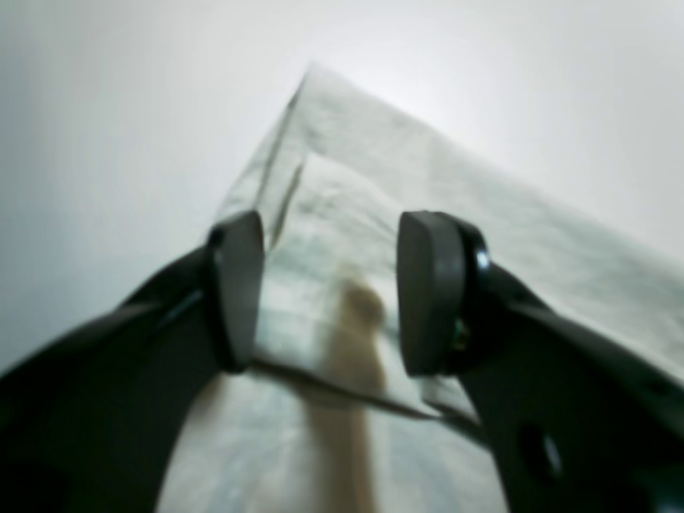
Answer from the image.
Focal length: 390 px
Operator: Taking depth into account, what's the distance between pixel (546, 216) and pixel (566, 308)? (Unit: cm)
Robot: 3.9
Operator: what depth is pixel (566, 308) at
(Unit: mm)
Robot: 162
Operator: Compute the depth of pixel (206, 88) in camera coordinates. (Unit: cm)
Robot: 15.5
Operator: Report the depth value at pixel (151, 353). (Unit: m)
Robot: 0.066
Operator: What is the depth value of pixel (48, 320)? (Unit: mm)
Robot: 136
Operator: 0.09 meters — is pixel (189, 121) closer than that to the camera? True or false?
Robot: false
